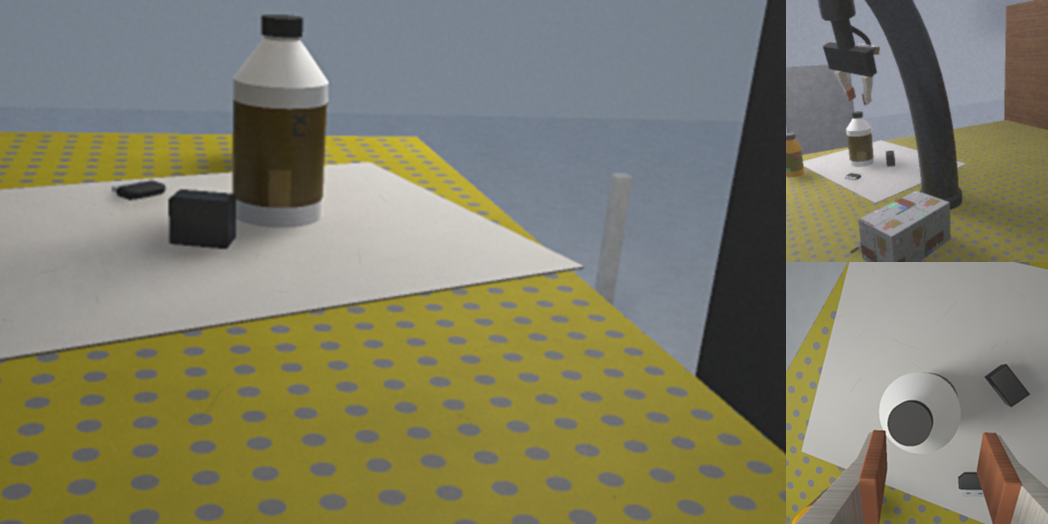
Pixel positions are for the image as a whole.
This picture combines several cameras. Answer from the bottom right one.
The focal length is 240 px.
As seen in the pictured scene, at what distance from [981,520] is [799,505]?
0.840 ft

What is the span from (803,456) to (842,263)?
3.507 feet

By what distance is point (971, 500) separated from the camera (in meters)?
0.31

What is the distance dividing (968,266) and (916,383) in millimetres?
182

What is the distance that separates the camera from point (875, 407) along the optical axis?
31.7cm

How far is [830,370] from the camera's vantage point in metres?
0.32

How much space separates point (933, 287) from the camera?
294 millimetres

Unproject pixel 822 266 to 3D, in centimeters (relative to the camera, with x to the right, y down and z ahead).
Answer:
(-45.7, -60.4, 114.0)

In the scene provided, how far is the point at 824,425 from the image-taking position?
1.081 feet

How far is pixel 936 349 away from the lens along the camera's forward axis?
30.0 cm

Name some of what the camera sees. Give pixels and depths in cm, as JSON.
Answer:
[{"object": "block", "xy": [1007, 385], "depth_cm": 25.8}, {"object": "bottle", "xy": [917, 415], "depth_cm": 15.8}, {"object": "plug", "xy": [970, 485], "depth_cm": 29.8}]

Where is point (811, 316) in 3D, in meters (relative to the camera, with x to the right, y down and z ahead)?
(-0.518, -0.377, 1.167)

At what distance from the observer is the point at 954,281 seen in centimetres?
29.0

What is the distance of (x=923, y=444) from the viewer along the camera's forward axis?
0.620 feet
